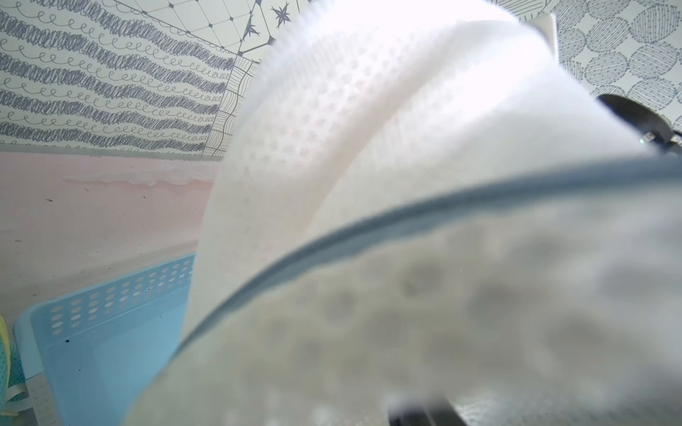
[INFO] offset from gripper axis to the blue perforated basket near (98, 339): left 30.7 cm, down 19.4 cm
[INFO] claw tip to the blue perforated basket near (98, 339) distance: 38.9 cm
